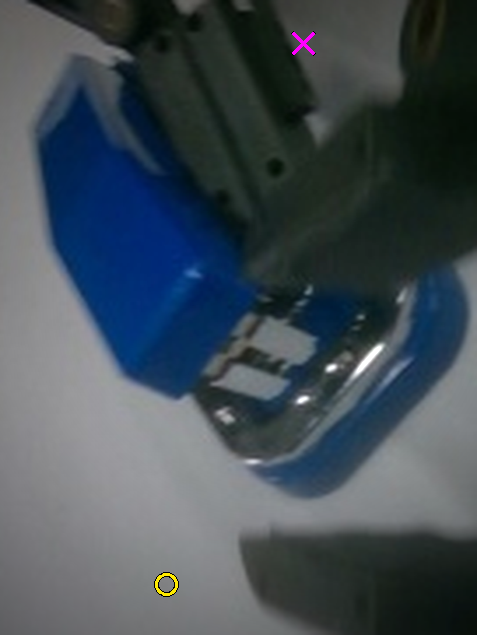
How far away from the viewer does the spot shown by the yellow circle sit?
about 185 mm
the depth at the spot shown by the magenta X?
about 203 mm
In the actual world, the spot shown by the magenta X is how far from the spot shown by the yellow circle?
about 138 mm
